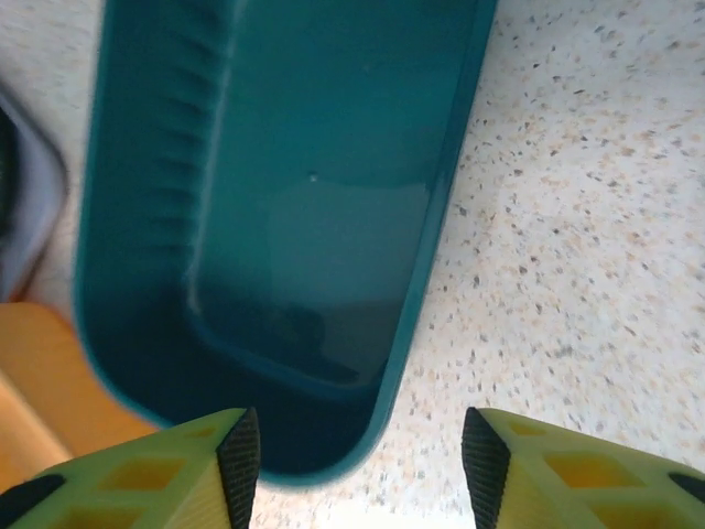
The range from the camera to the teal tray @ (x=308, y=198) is 22.2 cm.
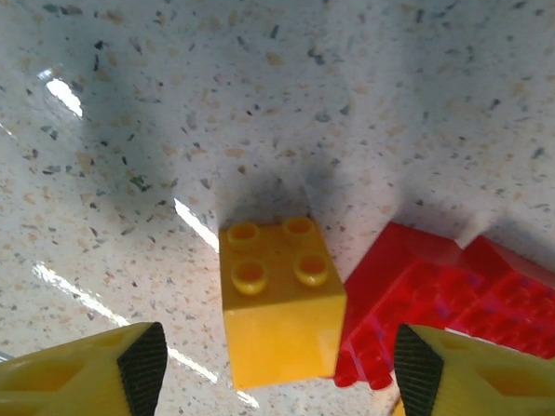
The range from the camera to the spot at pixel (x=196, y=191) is 10.3 cm.
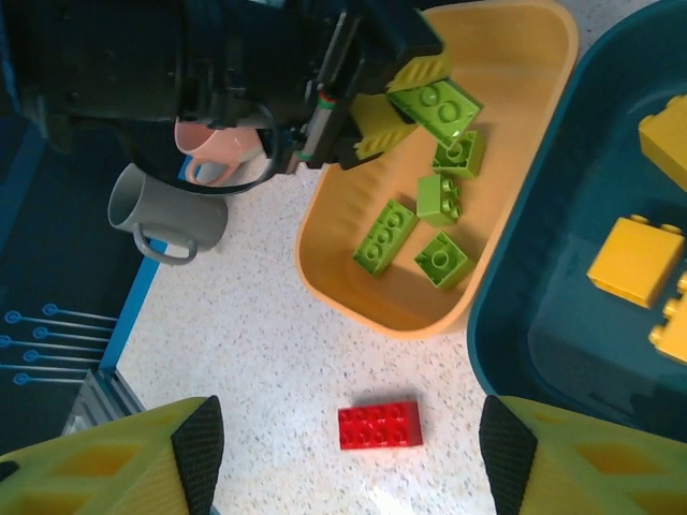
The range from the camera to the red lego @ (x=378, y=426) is 31.6 cm.
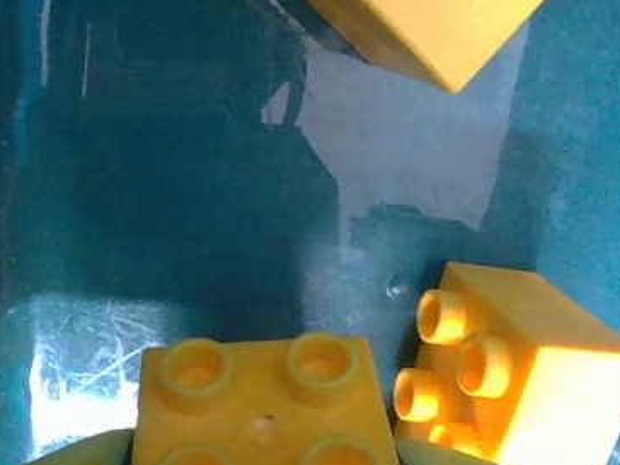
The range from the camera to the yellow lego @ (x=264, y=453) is 7.8 cm.
